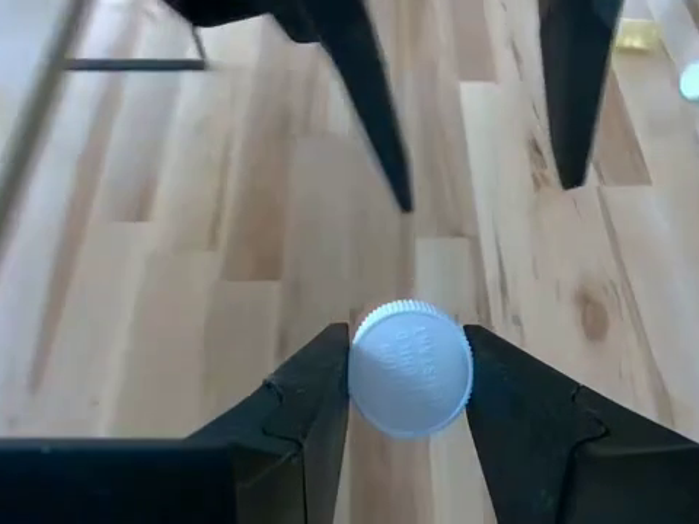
(1) I'm checking: the spot at (x=543, y=367) further than 16 centimetres from the camera?
Solution: nope
(2) What's the depth to the spot at (x=155, y=169)? A rough figure will do. Say it as you would aloud.
Solution: thirty-four centimetres
(3) closer to camera: the spot at (x=631, y=427) or the spot at (x=79, y=220)?
Solution: the spot at (x=631, y=427)
